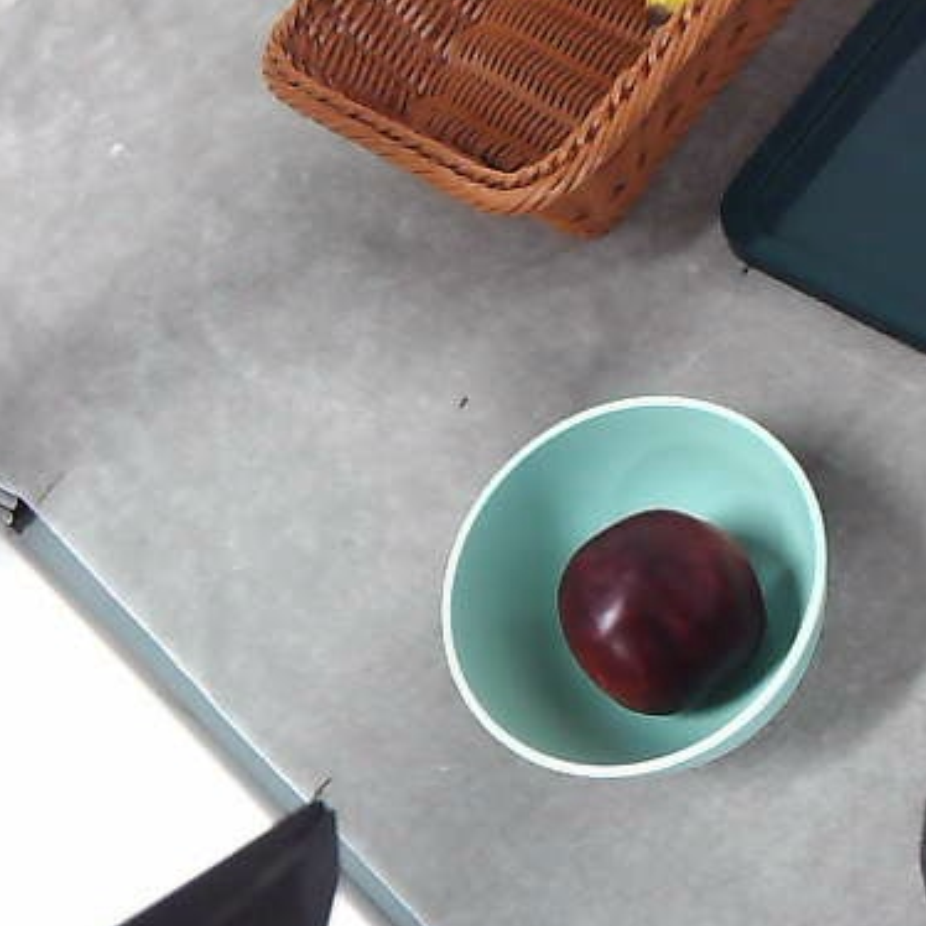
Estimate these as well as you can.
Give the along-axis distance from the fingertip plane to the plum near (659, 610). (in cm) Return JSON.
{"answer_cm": 18.6}
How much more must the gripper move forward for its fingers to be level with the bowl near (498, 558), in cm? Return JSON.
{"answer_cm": 22.3}
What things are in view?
A mint-green bowl, a dark red fruit, a brown woven basket, a dark tray, a grey surface, a white area and a dark pointed object at the lower left.
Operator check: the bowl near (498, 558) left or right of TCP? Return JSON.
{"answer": "left"}
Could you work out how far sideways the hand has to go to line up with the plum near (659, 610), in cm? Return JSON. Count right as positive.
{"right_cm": 0.8}
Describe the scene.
A mint-green bowl holding a shiny, dark red fruit sits on a mottled grey surface. A brown woven basket and a dark blue-green tray are partly visible along the top and right. At the lower left there is a bright white area with a dark, pointed object in front of it.
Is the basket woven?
Yes, the basket has a woven texture.
